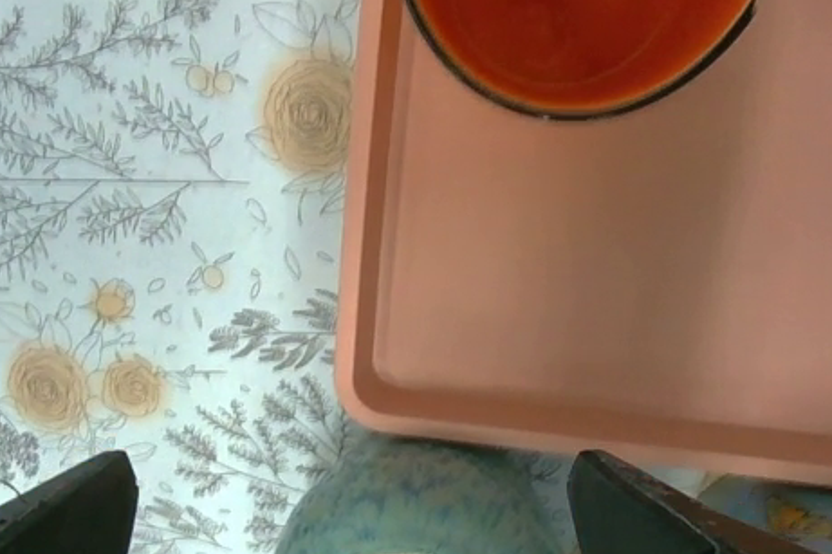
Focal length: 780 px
Q1. If someone wants the gripper to back off from the orange mug, which way, right or left, should they move it in the camera's view?
A1. Left.

Q2. If one arm comes in from the left edge of the photo and another from the right, which arm is nearer to the orange mug, right or left?
A2. Right.

